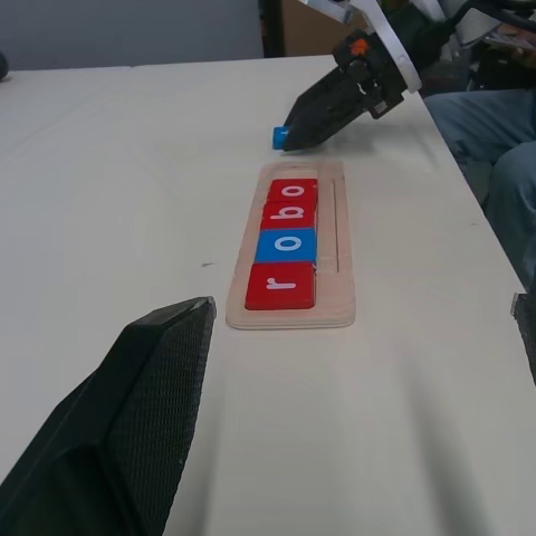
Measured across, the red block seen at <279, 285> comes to 1.3 in.
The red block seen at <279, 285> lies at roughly 8.7 in from the camera.
